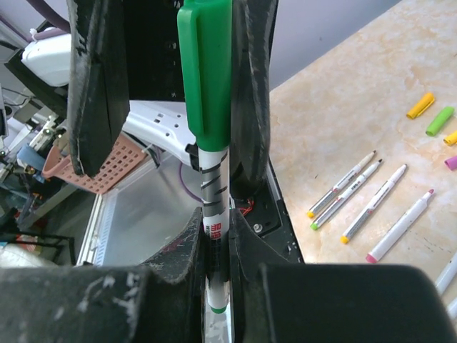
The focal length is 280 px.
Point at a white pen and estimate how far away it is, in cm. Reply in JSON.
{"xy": [340, 200], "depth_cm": 38.2}
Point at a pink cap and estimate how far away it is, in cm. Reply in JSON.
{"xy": [451, 163], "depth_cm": 32.2}
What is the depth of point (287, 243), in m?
0.40
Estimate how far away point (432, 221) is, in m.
0.31
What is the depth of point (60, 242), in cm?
276.0
